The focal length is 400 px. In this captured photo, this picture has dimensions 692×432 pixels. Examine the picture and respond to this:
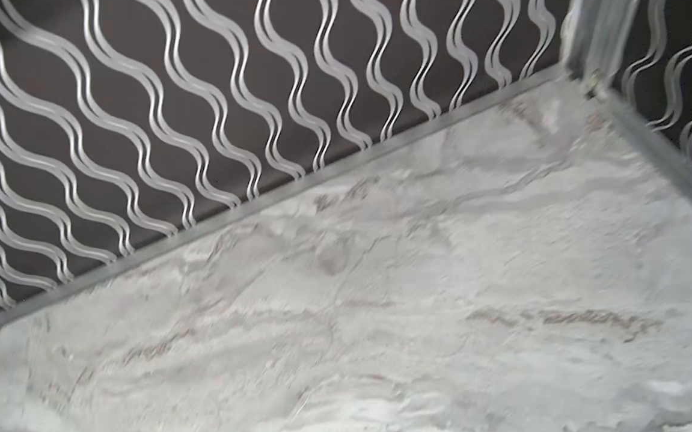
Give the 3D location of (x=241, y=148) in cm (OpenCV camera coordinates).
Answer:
(-11.0, -6.5, 41.6)

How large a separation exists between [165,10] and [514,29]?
0.32 meters

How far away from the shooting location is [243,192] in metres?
0.46

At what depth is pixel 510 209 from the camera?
1.180ft

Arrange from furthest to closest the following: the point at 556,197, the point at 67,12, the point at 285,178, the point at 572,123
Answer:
the point at 285,178
the point at 572,123
the point at 556,197
the point at 67,12

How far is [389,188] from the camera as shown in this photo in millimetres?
402

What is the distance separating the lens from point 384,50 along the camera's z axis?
38.8 centimetres

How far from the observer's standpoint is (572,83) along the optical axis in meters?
0.42

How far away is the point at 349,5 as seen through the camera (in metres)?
0.35

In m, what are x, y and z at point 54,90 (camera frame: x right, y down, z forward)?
(-0.240, -0.096, 0.324)

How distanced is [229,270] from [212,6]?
218mm

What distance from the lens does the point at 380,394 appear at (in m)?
0.30

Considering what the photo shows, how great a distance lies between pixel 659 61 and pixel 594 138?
0.09m

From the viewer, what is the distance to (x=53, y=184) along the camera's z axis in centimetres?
38.2

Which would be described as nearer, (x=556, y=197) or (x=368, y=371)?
(x=368, y=371)

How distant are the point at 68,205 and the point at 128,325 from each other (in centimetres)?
13.2

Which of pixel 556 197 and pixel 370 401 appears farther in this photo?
pixel 556 197

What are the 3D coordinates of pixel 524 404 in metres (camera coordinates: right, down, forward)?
(0.121, 0.121, 0.278)

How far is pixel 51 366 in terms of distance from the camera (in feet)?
1.26

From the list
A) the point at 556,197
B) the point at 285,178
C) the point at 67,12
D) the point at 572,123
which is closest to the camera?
the point at 67,12

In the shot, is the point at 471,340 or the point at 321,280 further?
the point at 321,280

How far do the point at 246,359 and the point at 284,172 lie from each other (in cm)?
19.8

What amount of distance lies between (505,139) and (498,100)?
0.06 metres
